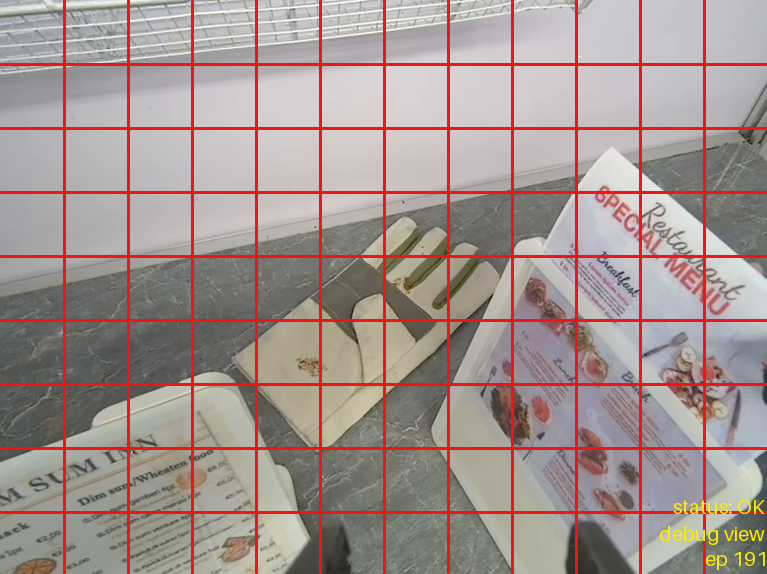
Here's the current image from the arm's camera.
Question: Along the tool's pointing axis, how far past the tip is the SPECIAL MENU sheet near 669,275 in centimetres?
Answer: about 12.2 cm

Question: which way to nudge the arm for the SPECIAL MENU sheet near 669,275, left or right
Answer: right

